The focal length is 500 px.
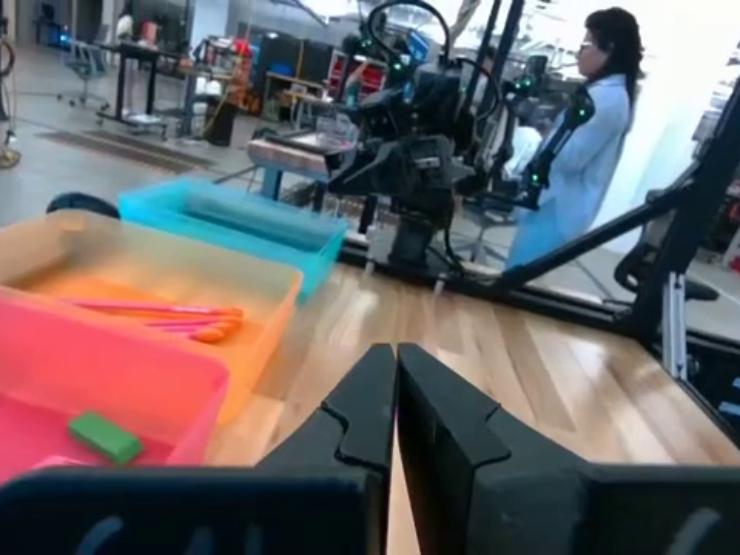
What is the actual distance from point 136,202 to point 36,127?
520.0 centimetres

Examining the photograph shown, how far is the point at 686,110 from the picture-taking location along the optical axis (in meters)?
3.621

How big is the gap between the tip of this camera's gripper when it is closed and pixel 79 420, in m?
0.292

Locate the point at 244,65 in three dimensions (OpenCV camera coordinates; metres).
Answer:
(-1.161, -1.955, 4.579)

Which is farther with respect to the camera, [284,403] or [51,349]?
[284,403]

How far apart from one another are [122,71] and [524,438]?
18.989ft

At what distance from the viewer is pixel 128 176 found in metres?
3.978

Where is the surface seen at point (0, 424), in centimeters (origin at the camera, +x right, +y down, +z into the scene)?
(-23.2, 9.3, 30.3)

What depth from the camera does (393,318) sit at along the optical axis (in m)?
0.609

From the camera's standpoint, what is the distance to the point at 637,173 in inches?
149.78

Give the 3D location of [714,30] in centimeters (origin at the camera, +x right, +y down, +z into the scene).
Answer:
(239.1, -171.8, 351.4)

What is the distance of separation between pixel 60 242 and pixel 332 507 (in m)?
0.558

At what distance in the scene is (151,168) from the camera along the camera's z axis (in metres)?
4.298

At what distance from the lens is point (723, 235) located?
14.499 feet

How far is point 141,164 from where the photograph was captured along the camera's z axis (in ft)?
14.456

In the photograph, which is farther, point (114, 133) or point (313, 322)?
point (114, 133)

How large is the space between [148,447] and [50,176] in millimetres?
4063

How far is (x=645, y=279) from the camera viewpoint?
2.369ft

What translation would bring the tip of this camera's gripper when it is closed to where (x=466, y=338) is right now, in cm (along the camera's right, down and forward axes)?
(10.8, 5.3, 49.3)

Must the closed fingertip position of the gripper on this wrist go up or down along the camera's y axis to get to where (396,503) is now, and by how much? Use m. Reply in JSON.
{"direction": "down", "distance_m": 0.130}

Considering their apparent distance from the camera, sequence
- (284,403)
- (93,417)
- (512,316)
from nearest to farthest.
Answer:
(93,417), (284,403), (512,316)

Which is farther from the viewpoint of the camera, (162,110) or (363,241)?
(162,110)

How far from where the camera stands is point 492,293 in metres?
0.747

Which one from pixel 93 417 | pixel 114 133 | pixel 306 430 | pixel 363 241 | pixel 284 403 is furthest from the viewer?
pixel 114 133

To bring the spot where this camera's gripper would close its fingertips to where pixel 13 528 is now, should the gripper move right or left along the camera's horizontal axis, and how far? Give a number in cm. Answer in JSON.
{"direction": "left", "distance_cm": 3.3}

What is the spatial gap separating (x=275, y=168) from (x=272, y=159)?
0.116 ft

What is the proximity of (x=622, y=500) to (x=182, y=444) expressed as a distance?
24.8 centimetres
